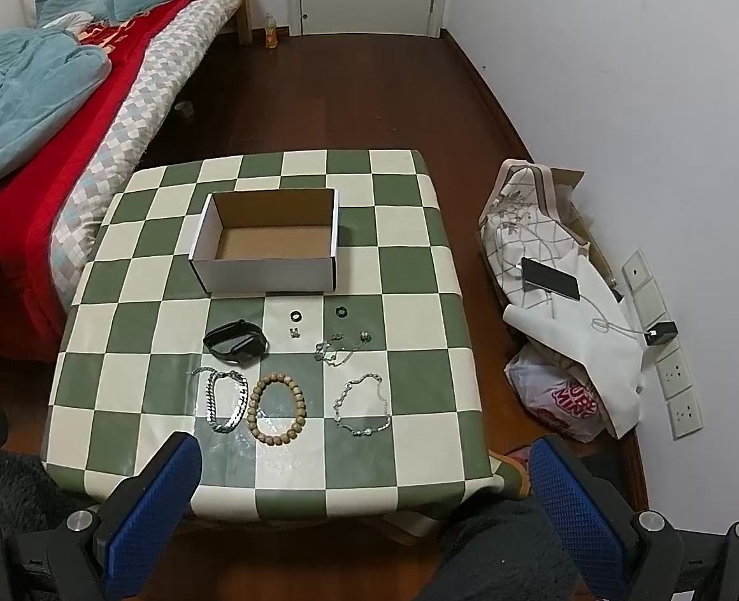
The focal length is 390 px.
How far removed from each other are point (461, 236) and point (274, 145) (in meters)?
0.758

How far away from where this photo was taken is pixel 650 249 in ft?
2.401

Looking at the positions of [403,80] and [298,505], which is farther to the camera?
[403,80]

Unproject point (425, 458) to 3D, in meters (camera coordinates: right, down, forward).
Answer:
(0.060, 0.169, 0.396)

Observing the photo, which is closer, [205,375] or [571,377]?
[205,375]

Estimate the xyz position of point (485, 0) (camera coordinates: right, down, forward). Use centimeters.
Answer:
(54.4, -141.7, 138.7)

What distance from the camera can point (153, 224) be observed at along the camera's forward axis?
0.554m

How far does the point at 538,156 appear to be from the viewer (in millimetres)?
1228

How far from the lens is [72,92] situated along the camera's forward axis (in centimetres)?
65.7

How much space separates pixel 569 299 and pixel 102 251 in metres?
0.927

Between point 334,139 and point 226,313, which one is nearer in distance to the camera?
point 226,313

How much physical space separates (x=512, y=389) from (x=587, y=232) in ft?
1.547

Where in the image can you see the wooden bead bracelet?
(276, 408)

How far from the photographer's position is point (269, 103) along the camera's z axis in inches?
60.01

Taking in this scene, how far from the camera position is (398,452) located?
0.398m

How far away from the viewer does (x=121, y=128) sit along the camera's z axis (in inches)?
27.47

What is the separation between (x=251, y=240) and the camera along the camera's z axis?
0.539m

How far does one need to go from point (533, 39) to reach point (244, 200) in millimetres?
1256
